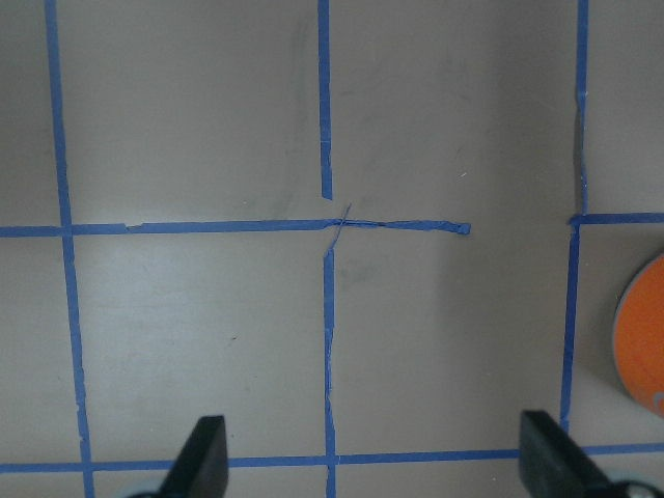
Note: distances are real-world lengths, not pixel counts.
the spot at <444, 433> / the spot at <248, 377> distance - 20.7 cm
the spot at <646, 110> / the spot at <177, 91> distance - 43.8 cm
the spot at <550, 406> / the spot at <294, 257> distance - 30.2 cm
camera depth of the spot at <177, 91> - 43.8 cm
